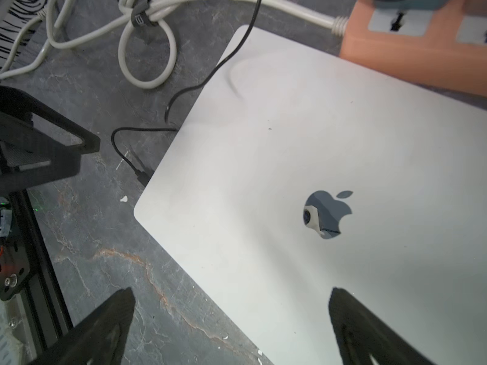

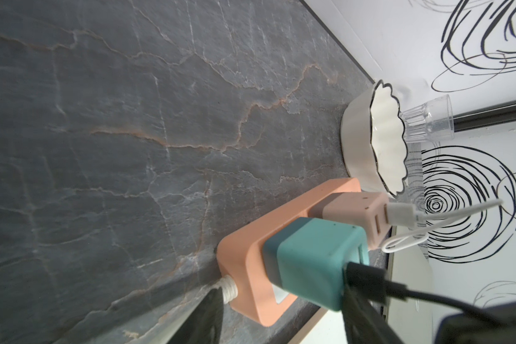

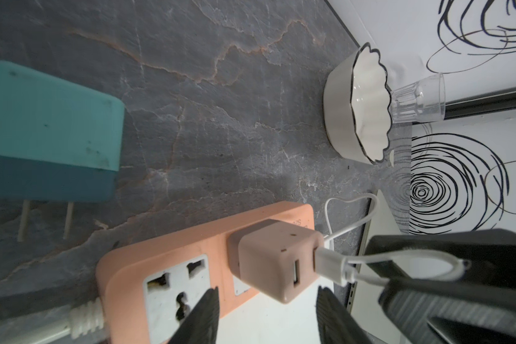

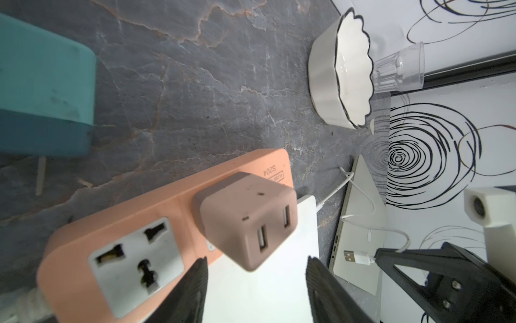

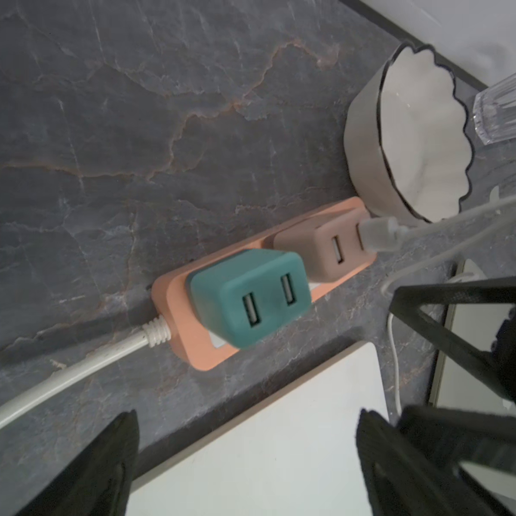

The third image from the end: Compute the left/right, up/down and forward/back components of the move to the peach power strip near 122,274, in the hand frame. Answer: Left 6.5 centimetres, up 1.1 centimetres, forward 0.2 centimetres.
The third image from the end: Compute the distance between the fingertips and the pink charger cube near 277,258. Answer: 1.6 centimetres.
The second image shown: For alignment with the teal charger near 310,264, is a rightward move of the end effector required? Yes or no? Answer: Yes.
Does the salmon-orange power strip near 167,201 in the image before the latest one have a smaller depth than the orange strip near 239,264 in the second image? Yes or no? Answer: Yes.
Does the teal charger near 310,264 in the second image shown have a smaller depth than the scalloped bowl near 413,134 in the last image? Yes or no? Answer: Yes.
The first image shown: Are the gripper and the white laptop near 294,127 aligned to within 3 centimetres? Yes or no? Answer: No.
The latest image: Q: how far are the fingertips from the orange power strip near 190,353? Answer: 5.7 centimetres.
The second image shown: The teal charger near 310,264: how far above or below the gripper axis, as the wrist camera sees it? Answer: Up 1.1 centimetres.
